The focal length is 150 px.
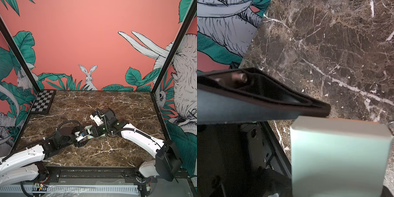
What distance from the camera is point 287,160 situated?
13.90 inches

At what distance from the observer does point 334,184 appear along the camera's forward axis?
7.7cm

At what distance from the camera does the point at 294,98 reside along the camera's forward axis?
116mm

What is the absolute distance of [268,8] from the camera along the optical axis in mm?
535

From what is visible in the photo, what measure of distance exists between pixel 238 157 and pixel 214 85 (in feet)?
0.23

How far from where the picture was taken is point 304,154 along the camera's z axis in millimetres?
80

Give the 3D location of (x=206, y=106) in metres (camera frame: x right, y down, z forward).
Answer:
(-0.045, 0.004, 0.094)

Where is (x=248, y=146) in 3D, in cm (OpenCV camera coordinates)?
(-3.9, 4.1, 14.7)

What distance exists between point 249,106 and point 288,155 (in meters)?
0.29

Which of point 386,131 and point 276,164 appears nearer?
point 386,131

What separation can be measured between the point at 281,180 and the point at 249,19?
1.889 feet

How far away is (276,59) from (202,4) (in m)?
0.27

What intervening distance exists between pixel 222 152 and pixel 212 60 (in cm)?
57.9

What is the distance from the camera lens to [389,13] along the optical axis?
0.774 feet

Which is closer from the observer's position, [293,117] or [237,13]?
[293,117]

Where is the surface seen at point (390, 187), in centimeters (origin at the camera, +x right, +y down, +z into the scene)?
(13.7, 12.1, 18.8)

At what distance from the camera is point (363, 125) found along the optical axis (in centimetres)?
7.7

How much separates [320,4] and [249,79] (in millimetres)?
316

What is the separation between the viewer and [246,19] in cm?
60.3

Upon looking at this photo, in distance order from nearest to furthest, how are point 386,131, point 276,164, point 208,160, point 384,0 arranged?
point 386,131 < point 208,160 < point 384,0 < point 276,164

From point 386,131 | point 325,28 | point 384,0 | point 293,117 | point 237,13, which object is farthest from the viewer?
point 237,13

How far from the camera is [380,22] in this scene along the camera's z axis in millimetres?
246

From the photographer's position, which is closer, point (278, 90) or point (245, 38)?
point (278, 90)
